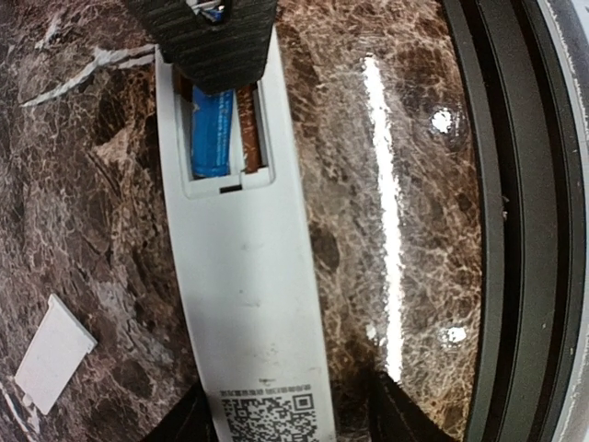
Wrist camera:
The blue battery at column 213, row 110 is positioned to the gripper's left.
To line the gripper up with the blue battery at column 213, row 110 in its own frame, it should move 0.020 m to the left and 0.082 m up.
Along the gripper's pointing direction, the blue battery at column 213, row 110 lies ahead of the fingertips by 0.015 m.
